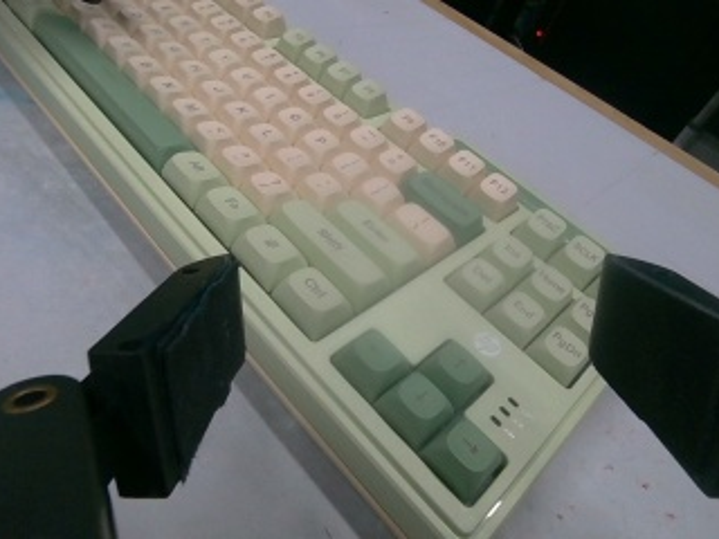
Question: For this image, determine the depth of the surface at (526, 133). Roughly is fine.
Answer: 35 cm.

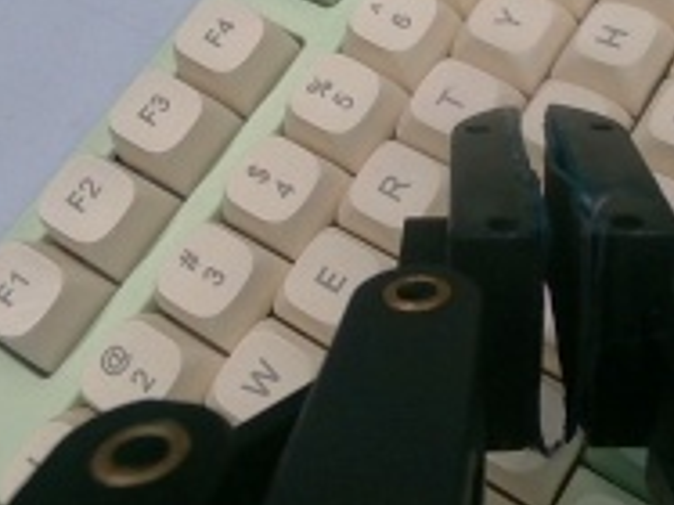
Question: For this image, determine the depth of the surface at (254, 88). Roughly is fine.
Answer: 15 cm.

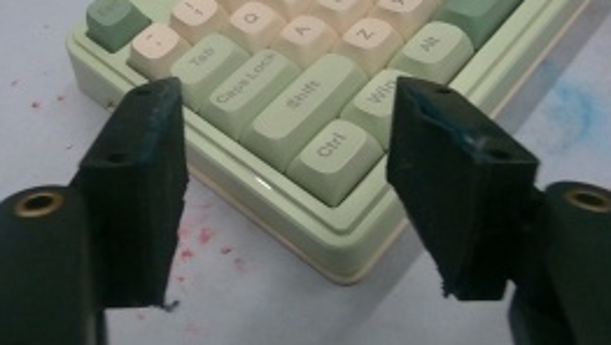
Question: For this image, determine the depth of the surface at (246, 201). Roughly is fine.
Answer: 15 cm.

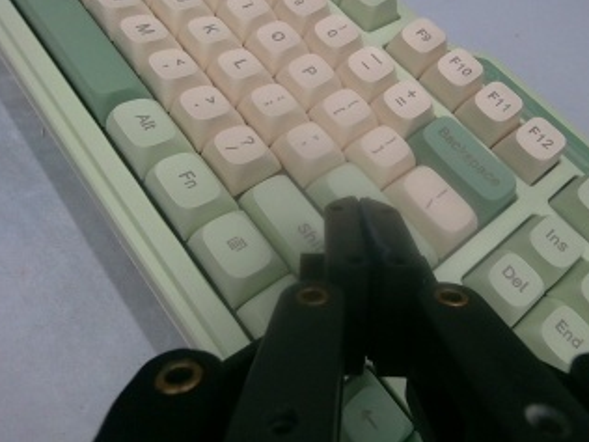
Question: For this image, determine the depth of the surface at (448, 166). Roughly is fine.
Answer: 12 cm.

